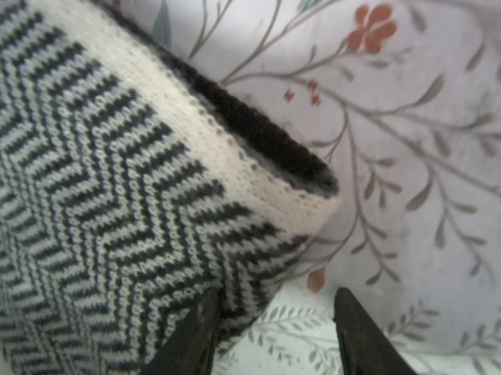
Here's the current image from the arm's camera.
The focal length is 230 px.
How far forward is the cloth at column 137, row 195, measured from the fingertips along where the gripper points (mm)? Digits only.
26

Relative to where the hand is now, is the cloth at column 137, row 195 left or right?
left

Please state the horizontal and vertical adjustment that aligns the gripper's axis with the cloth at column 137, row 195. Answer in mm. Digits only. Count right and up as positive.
-66, 33

